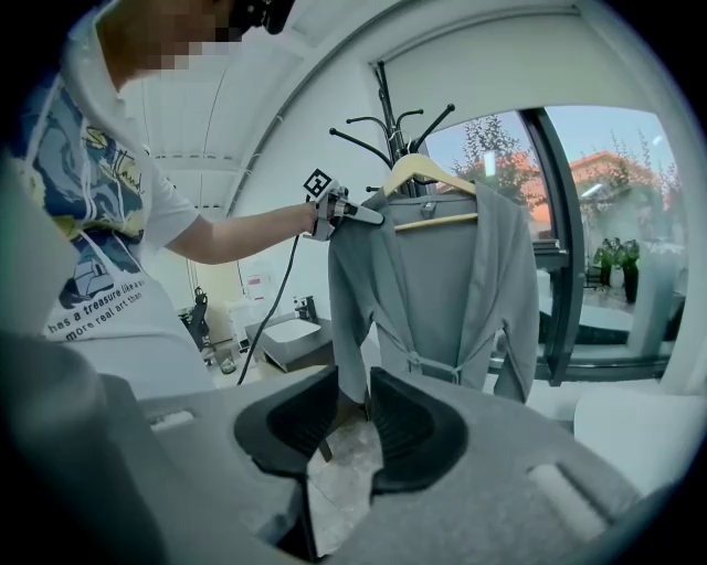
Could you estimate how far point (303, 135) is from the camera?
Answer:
1026 millimetres
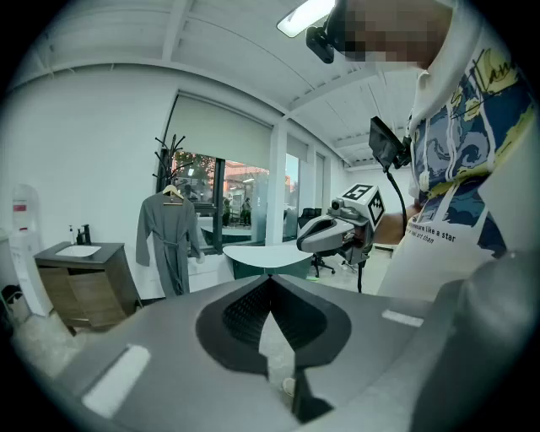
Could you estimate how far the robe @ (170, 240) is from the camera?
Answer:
883 millimetres
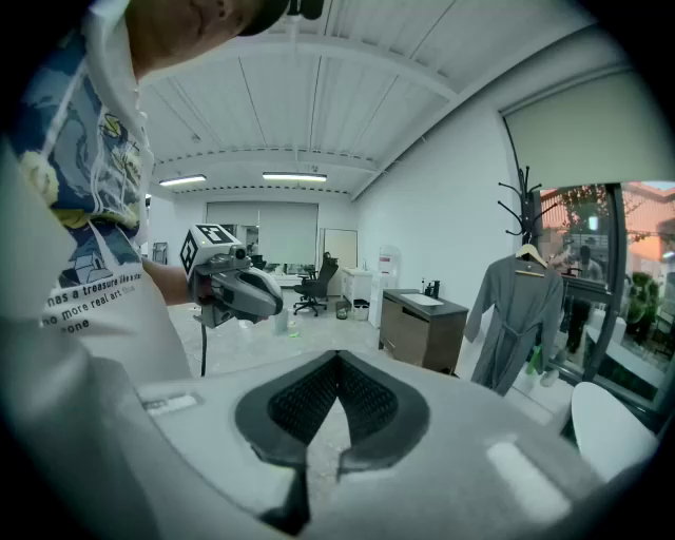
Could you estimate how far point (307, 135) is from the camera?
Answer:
1942 millimetres
